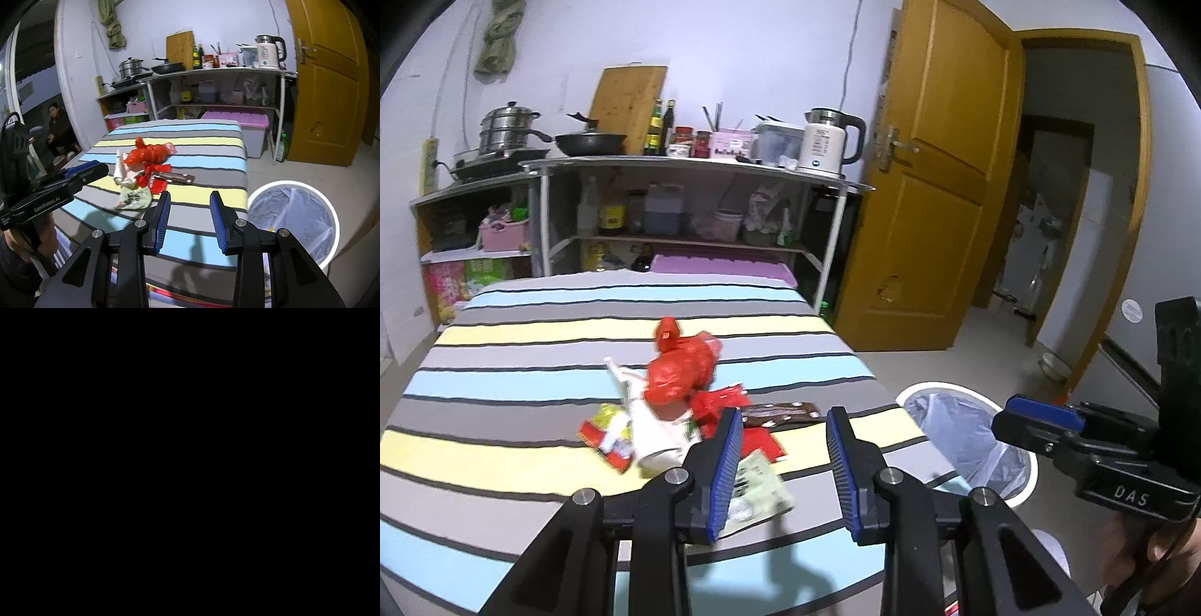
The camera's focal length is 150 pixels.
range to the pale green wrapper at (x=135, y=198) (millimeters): 268
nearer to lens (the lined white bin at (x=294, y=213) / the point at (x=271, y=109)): lined white bin at (x=294, y=213)
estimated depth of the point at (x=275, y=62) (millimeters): 623
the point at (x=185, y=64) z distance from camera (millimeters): 1151
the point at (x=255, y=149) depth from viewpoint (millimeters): 1066
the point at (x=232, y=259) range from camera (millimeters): 157
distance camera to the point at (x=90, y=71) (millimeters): 1069
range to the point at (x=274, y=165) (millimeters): 1021
